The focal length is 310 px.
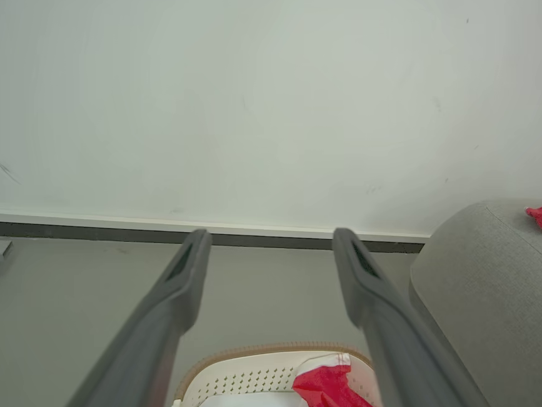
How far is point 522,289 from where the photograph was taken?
445 mm

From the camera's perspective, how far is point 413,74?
2.090ft

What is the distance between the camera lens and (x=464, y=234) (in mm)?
559

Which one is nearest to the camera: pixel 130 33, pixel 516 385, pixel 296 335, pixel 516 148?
pixel 516 385

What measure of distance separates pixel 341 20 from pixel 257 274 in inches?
22.05

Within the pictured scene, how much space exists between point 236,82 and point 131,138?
238 mm

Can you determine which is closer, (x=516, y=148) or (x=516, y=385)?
(x=516, y=385)

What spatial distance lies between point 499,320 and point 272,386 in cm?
36.9

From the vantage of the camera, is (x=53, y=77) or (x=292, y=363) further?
(x=53, y=77)

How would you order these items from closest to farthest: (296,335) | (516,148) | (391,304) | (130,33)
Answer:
(391,304) → (130,33) → (296,335) → (516,148)

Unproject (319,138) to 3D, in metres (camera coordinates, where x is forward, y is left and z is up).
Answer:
(0.682, -0.106, 0.143)

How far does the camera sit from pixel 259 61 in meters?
0.57

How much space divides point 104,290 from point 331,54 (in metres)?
0.66

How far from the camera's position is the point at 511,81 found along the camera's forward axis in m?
0.68

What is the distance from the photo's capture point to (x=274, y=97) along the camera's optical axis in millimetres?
618

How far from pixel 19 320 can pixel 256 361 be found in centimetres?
45.1

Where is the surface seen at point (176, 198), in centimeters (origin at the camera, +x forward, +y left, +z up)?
(70.6, 21.9, 1.2)

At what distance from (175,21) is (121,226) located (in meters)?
0.45

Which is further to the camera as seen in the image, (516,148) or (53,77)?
(516,148)

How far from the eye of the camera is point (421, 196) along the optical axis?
2.701ft

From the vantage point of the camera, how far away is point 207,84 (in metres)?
0.58

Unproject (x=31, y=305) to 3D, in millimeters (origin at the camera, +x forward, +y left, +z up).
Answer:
(557, 460, -195)

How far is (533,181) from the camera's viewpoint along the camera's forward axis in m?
0.86
